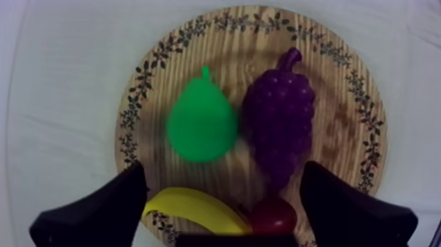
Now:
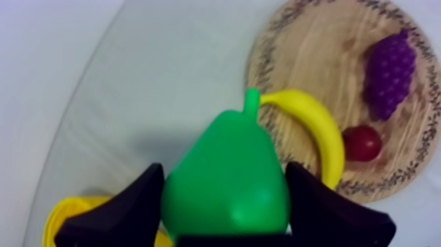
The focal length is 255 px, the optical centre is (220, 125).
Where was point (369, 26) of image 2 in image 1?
[244, 59]
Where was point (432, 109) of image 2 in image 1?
[367, 127]
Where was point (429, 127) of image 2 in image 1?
[368, 151]
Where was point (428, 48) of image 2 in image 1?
[341, 47]
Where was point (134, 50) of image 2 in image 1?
[32, 179]
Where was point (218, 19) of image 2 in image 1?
[78, 127]
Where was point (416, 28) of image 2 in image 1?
[315, 26]
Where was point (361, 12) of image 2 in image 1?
[226, 42]
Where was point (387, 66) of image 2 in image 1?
[271, 124]
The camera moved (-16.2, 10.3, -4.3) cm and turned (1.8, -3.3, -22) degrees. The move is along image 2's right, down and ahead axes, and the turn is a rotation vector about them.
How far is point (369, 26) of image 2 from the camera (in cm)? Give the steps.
Same point in image 1: (244, 59)
Lens distortion: too large to triangulate
Depth ≈ 31.4 cm
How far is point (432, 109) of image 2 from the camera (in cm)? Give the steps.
Same point in image 1: (367, 127)
Lens distortion: too large to triangulate
Depth ≈ 29.4 cm
